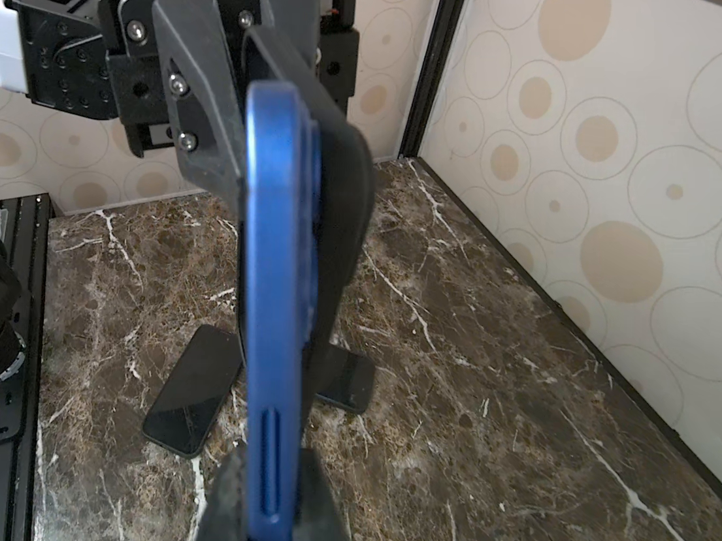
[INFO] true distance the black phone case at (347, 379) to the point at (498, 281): 0.31m.
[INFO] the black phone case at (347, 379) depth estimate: 0.56m.
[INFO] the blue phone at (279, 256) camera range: 0.06m.
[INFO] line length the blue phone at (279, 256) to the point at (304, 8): 0.12m.
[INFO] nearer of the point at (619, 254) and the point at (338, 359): The point at (338, 359).
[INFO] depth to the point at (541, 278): 0.79m.
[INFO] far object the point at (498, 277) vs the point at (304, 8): The point at (498, 277).
